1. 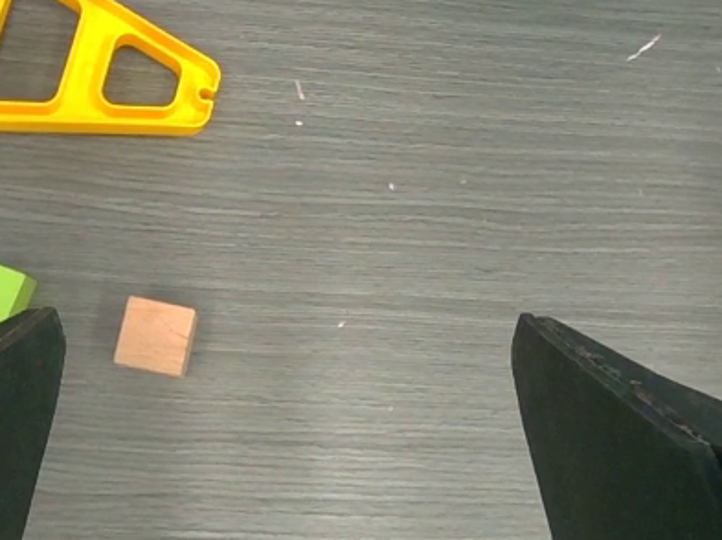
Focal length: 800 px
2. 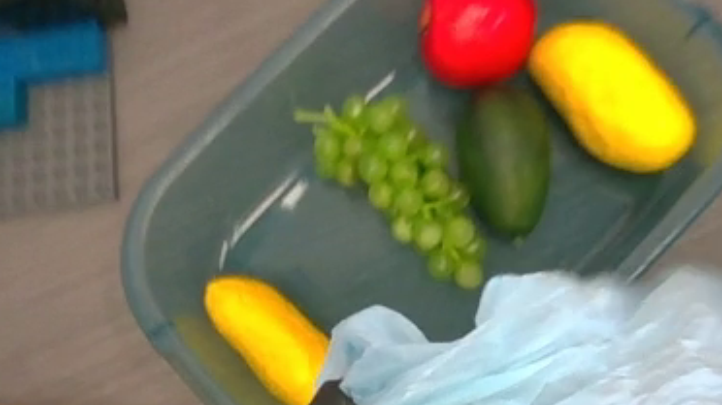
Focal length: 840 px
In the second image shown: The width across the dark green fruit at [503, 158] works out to 56mm.
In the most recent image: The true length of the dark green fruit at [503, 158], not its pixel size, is 95mm.
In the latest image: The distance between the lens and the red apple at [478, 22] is 516mm.
